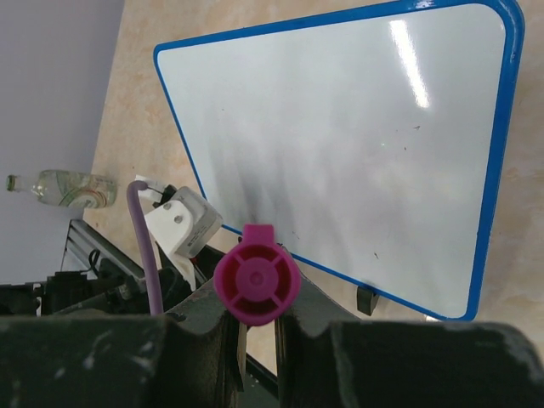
the magenta marker @ (257, 276) camera distance (centimetres): 7.2
the whiteboard @ (348, 129) camera range (centimetres): 21.9
the magenta marker @ (257, 276) width (centimetres): 1.8
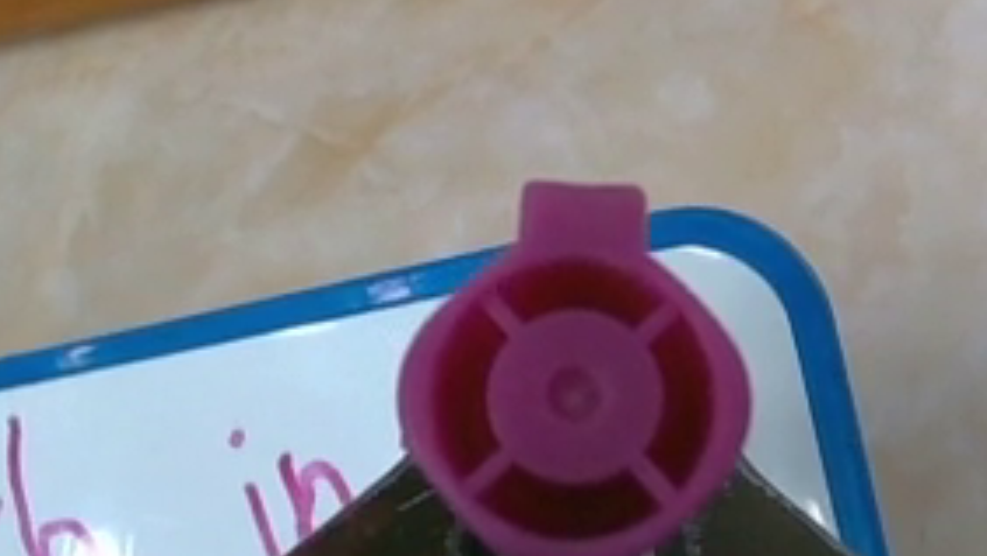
the magenta marker @ (572, 400) camera distance (centimetres): 7.2
the whiteboard @ (99, 480) camera range (centimetres): 24.1
